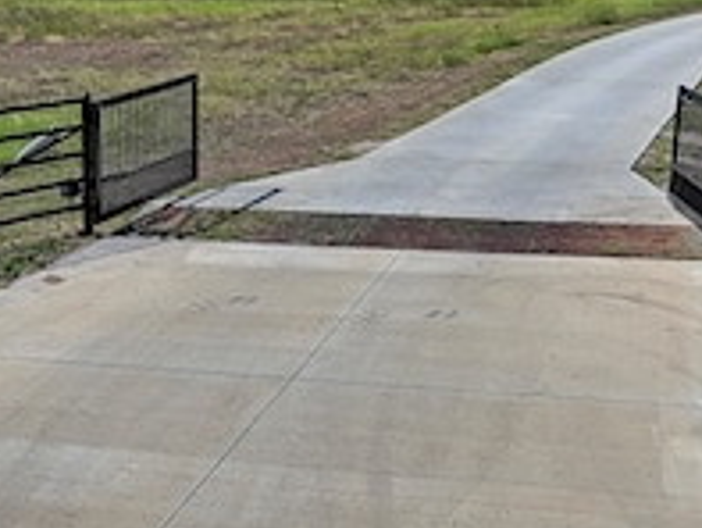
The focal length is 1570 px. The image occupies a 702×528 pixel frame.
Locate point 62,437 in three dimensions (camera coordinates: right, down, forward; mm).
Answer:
(-1440, 864, 7767)

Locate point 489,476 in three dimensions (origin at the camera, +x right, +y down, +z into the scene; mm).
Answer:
(638, 992, 7496)

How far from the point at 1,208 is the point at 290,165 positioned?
3.42 m

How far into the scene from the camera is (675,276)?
12.3 meters

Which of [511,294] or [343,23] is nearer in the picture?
[511,294]

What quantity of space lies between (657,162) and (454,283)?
275 inches

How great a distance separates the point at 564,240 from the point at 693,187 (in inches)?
66.9

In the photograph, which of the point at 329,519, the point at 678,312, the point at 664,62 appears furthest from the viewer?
the point at 664,62

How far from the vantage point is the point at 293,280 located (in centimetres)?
1161

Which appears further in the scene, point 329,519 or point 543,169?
point 543,169

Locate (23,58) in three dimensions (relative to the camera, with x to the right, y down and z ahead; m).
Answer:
(-6.62, -4.18, 31.62)

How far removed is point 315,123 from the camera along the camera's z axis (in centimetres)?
2155

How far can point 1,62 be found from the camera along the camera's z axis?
101 ft

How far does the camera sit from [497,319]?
34.8 ft

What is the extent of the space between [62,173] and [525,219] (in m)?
5.67

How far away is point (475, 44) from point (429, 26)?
5.77 metres

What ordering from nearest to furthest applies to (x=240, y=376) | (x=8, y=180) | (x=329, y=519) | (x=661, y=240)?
(x=329, y=519) → (x=240, y=376) → (x=661, y=240) → (x=8, y=180)

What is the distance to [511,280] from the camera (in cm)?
1183

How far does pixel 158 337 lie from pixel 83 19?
103ft

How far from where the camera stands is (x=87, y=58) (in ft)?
103

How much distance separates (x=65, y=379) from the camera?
8.78m

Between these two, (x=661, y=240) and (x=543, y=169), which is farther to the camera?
(x=543, y=169)

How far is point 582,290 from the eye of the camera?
38.0 ft
